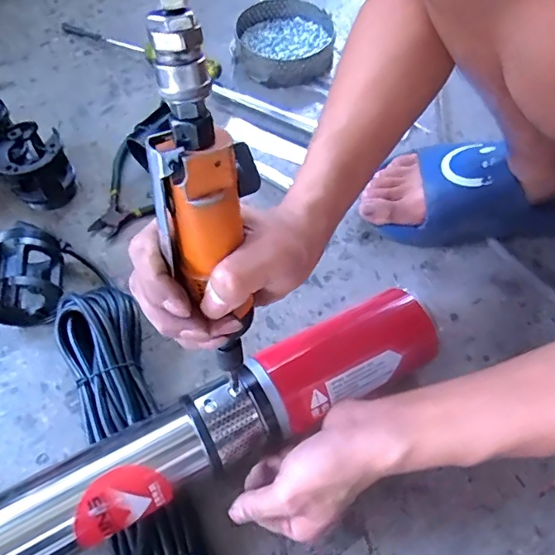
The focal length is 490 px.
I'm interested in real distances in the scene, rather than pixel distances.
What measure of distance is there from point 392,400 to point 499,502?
0.16 meters

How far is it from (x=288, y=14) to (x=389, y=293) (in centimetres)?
50.1

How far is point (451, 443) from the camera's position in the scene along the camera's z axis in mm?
310

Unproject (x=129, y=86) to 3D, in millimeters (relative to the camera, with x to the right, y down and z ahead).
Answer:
(-205, -265, 677)

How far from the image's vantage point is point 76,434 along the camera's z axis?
0.45 metres

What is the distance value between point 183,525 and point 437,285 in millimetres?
335

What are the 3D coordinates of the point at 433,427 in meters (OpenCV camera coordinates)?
(0.101, 0.097, 0.318)

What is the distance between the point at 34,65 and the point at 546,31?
2.310 feet

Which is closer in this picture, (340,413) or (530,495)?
(340,413)

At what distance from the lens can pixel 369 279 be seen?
523 millimetres

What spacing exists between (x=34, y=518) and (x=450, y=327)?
39.6cm

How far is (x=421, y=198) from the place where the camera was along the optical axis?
531mm

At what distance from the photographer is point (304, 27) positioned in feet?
2.37

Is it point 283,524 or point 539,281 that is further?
point 539,281

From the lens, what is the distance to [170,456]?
36.5 cm

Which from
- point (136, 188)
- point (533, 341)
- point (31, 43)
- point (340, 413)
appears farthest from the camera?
point (31, 43)

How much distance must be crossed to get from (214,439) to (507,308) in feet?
1.10

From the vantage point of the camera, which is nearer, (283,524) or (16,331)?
(283,524)

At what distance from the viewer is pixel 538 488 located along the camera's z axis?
16.64 inches

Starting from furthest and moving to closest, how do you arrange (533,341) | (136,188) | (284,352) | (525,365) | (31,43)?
(31,43) > (136,188) > (533,341) > (284,352) > (525,365)

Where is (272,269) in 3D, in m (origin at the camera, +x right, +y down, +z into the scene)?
(-0.003, -0.005, 0.260)

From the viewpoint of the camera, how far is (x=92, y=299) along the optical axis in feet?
1.54

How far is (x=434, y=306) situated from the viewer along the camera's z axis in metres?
0.52
